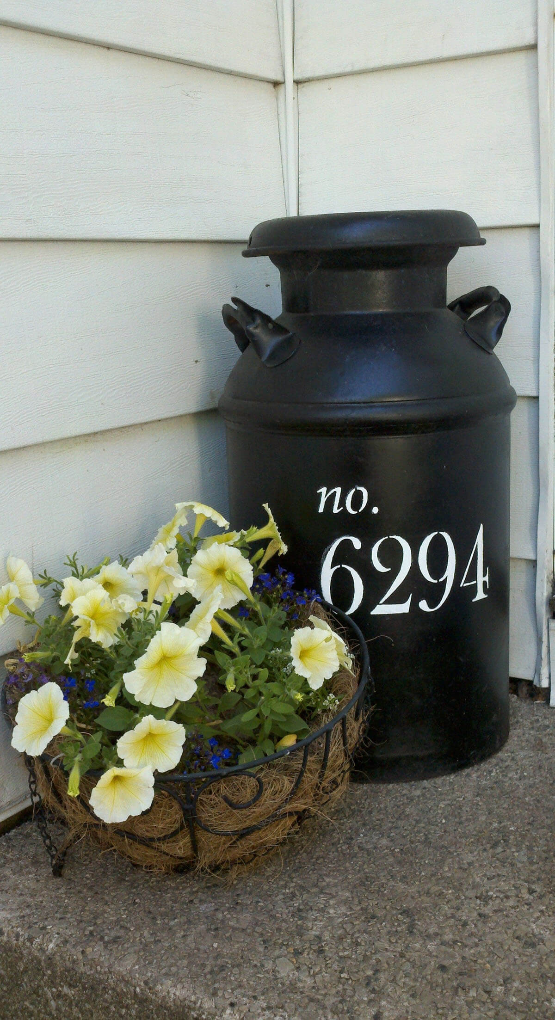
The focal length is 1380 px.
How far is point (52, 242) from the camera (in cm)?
147.0
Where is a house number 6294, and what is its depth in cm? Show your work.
Position in the image: (406, 563)
Edges: (320, 575), (488, 571)
Size in pixels = sqrt((488 - 320)**2 + (575 - 571)**2) = 168 px
True size ~ 18.4 cm
Distance = focal length * true size / size in pixels = 1380 * 18.4 / 168 = 151.1 cm
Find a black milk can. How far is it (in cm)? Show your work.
Position in the image: (387, 467)
Edges: (338, 218), (448, 769)
Size in pixels = sqrt((448 - 338)**2 + (769 - 218)**2) = 562 px
True size ~ 61.6 cm
Distance = focal length * true size / size in pixels = 1380 * 61.6 / 562 = 151.3 cm
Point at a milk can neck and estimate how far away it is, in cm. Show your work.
Position in the image: (364, 281)
Edges: (283, 284), (446, 278)
Size in pixels = sqrt((446 - 283)**2 + (284 - 278)**2) = 163 px
True size ~ 17.8 cm
Distance = focal length * true size / size in pixels = 1380 * 17.8 / 163 = 150.7 cm
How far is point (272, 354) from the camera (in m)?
1.522
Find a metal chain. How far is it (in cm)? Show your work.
Position in the image: (43, 821)
Edges: (23, 755), (59, 874)
Size in pixels = sqrt((59 - 23)**2 + (874 - 755)**2) = 124 px
True size ~ 13.0 cm
Distance = focal length * true size / size in pixels = 1380 * 13.0 / 124 = 144.7 cm
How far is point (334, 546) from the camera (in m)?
1.515
